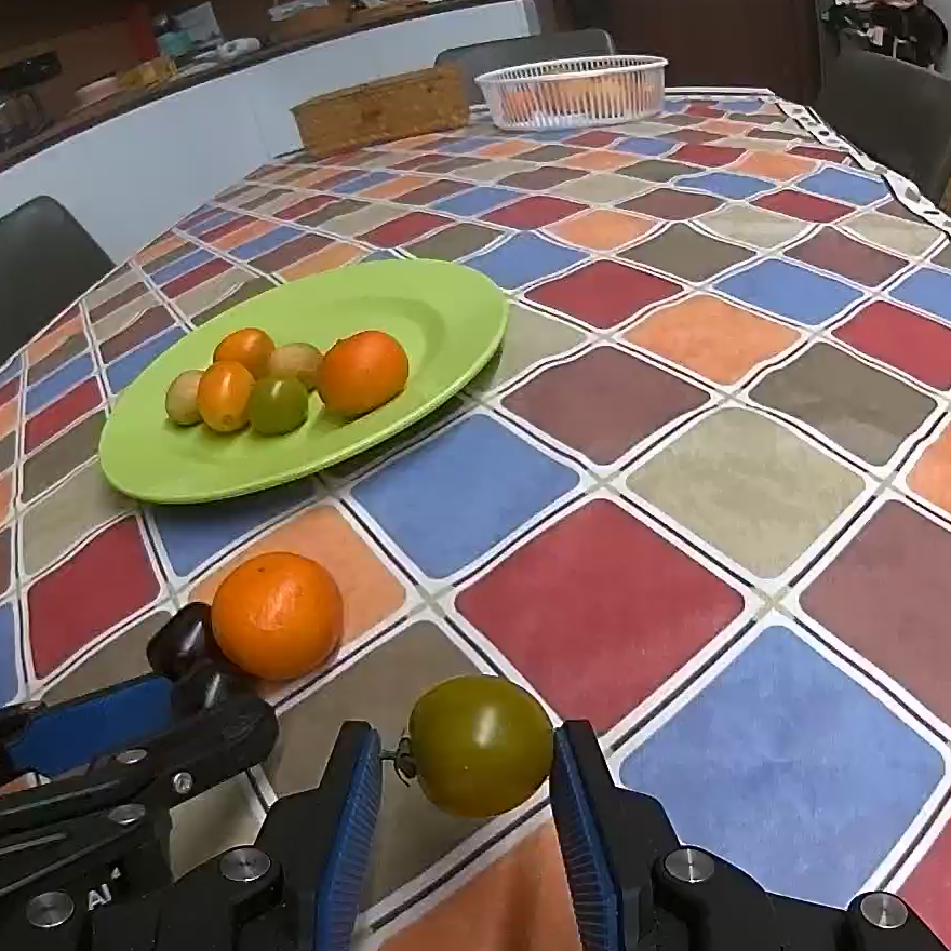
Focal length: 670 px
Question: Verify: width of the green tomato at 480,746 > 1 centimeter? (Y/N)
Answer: Y.

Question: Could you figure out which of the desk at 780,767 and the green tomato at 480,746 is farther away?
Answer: desk

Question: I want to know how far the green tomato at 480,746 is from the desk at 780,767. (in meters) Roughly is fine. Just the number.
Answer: 0.09

